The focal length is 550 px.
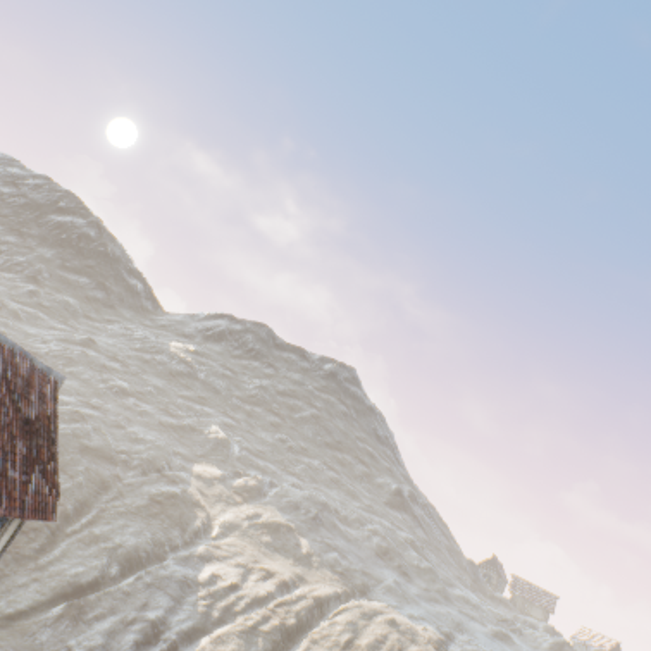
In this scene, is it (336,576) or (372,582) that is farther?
(372,582)

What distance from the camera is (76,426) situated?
50.4 meters

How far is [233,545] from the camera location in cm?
4852

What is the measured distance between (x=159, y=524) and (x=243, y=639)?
12.0 metres

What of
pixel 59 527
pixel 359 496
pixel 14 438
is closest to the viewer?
pixel 14 438

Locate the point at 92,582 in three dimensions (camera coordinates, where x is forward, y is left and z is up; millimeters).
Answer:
(35159, 14550, -15656)

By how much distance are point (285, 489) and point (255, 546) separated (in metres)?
15.2

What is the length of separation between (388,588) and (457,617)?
32.1 ft

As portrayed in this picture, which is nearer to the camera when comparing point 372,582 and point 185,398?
point 372,582

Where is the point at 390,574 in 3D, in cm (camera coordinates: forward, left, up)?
(6169, -639, -2558)

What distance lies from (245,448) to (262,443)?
7931 millimetres

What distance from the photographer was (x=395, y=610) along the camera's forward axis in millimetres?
49640

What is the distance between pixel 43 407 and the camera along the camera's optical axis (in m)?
14.9

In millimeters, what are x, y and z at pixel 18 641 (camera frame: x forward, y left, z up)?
(29047, 15735, -15850)

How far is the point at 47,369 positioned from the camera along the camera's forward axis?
15.3 m

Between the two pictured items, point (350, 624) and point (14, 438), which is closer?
point (14, 438)

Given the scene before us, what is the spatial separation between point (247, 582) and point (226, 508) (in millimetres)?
11959

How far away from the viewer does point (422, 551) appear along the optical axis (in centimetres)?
7831

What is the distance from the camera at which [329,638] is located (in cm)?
4094

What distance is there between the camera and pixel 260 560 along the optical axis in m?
48.5

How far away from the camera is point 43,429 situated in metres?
14.7

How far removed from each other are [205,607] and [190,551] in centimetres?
585

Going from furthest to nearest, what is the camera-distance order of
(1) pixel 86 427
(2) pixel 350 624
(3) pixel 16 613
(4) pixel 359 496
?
(4) pixel 359 496, (1) pixel 86 427, (2) pixel 350 624, (3) pixel 16 613
